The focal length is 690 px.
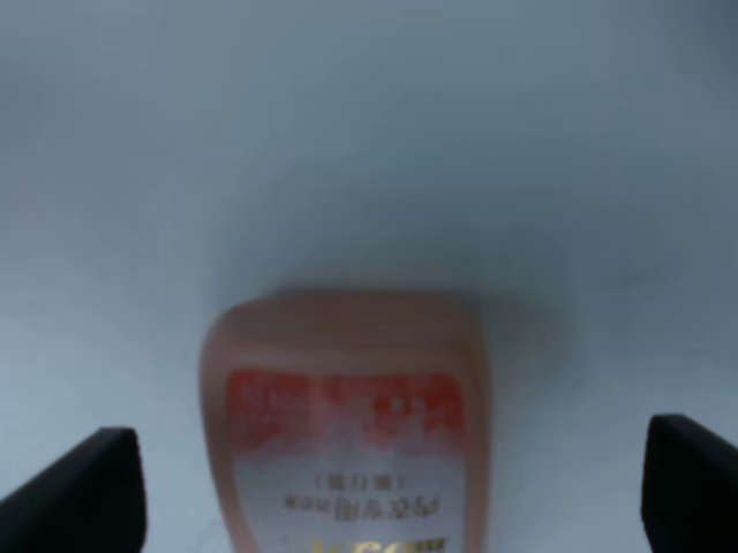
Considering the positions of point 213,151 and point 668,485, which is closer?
point 668,485

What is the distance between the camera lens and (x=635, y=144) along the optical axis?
0.141 metres

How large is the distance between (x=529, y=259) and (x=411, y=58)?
1.89 inches

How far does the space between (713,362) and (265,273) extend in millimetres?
98

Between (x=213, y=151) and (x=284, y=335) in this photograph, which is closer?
(x=284, y=335)

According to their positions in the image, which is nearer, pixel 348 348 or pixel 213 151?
pixel 348 348

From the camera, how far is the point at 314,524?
122 millimetres

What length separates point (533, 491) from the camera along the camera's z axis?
160 millimetres

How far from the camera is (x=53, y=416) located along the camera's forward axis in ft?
0.519

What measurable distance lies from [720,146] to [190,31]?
10.7cm

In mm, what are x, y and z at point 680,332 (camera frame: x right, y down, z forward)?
(67, 11, 150)

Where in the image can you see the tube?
[347,416]

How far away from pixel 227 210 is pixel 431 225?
4.3 centimetres

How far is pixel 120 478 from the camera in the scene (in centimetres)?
11.1

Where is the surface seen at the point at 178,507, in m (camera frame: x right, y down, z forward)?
(-0.044, 0.053, 0.163)

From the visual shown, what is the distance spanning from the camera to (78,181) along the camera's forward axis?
0.144 meters

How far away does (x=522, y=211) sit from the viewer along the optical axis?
14.4cm

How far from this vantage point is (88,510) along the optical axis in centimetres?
10.0
